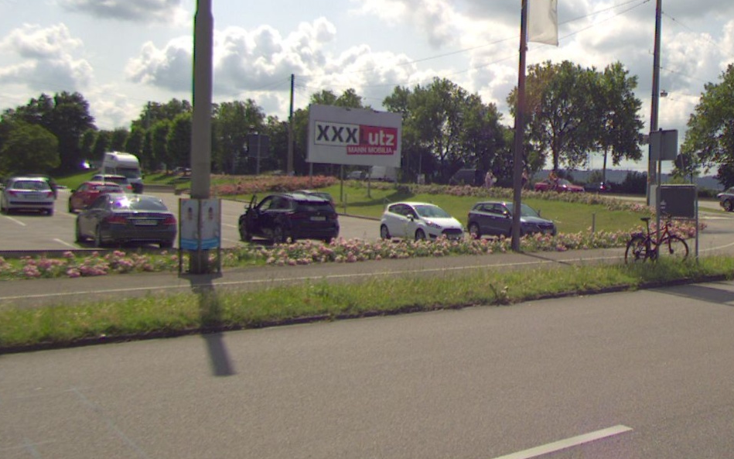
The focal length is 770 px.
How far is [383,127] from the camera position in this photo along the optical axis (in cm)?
6136

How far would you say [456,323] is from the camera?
957 cm

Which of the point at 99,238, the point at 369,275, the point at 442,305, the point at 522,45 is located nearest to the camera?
the point at 442,305

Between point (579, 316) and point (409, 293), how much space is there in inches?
98.6

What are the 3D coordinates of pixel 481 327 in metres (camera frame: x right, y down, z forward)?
(1.40, 1.15, 9.27)

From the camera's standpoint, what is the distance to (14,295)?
11.5 metres

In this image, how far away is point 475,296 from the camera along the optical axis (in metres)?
11.5

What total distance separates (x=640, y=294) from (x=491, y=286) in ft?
8.74

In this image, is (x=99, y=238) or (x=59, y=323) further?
(x=99, y=238)

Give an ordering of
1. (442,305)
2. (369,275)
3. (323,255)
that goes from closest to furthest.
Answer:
1. (442,305)
2. (369,275)
3. (323,255)

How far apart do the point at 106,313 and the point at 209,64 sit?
5.92 meters

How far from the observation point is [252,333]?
9.23 meters

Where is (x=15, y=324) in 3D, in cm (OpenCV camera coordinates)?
(-365, 96, 897)

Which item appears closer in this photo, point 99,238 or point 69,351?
point 69,351

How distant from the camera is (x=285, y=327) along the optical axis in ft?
31.4

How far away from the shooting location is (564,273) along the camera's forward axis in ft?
44.3

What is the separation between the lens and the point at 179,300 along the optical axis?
31.9ft

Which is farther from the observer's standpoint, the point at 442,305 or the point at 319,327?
the point at 442,305

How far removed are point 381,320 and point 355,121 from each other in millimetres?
50939

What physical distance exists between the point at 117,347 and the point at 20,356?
856mm

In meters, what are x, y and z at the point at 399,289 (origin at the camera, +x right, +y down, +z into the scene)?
(0.51, 0.85, 11.40)

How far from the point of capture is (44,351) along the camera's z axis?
8388 mm

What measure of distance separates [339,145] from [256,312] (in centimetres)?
5024
